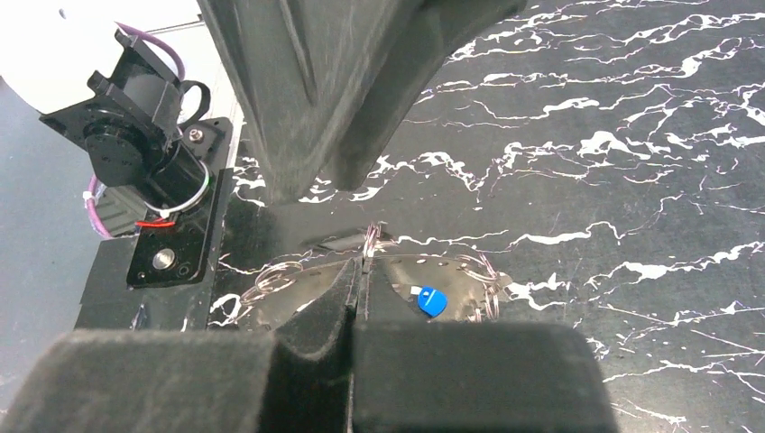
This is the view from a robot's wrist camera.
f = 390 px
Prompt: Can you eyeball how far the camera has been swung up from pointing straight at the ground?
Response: 33°

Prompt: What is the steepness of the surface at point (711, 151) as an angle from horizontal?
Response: 0°

